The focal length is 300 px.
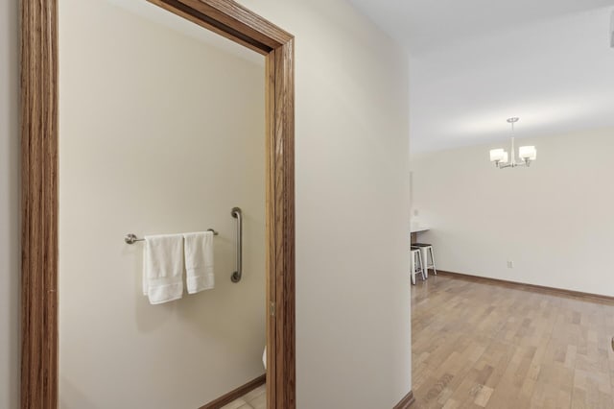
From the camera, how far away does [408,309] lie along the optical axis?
2.10 m

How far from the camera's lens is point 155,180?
1.80 metres

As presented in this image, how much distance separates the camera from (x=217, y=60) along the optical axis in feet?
6.81

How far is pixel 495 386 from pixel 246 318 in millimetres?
1923

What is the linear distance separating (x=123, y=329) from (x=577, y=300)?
5503 millimetres

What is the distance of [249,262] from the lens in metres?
2.29

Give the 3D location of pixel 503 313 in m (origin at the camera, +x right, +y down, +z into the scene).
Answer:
(2.44, 1.36, 3.77)

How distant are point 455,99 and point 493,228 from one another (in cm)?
312

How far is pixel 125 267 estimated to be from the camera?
1682 mm

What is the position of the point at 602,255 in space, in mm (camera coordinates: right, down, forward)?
(4148, 722, 4258)

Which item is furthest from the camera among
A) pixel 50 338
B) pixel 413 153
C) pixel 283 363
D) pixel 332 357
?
pixel 413 153

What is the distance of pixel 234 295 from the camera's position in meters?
2.20

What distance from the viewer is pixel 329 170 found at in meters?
1.42

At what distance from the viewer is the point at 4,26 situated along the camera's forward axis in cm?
63

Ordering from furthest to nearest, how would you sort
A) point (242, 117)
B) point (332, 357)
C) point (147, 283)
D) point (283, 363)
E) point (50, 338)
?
point (242, 117)
point (147, 283)
point (332, 357)
point (283, 363)
point (50, 338)

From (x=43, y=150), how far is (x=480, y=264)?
19.9ft

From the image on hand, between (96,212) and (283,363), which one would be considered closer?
(283,363)

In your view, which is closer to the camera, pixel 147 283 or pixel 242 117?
pixel 147 283

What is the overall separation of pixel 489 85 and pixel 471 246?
358 cm

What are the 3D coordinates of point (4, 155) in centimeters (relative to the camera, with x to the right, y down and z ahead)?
(-63, -10, 63)

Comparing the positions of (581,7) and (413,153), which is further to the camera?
(413,153)

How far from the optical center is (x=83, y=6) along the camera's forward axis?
1.51 metres

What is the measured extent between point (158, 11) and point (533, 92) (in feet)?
10.3
